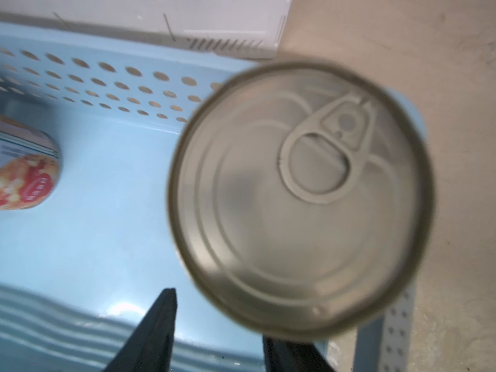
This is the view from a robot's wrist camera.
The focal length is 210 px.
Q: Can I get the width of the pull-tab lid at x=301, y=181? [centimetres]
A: Just about 7.6 centimetres.
